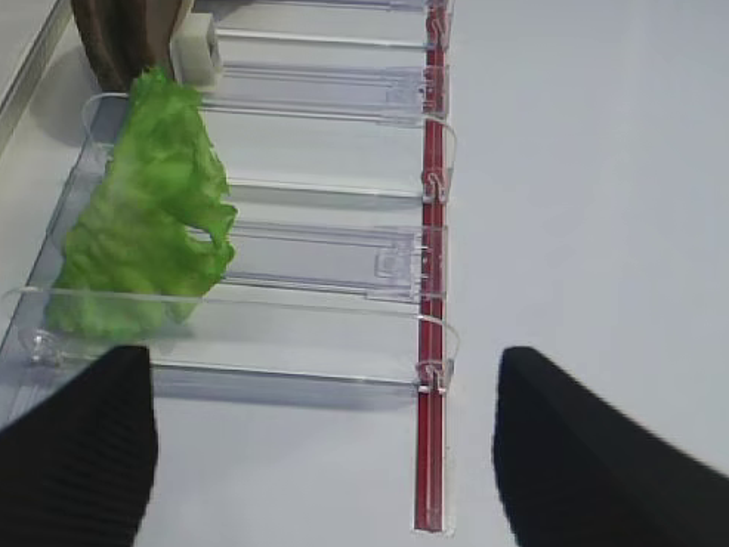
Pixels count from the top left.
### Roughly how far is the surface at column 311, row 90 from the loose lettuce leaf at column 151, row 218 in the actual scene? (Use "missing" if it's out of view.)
Looks like 0.154 meters.

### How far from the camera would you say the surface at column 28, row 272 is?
About 0.321 meters.

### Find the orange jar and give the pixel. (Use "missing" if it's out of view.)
missing

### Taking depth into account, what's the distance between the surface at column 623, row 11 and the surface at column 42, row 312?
It's about 0.379 meters.

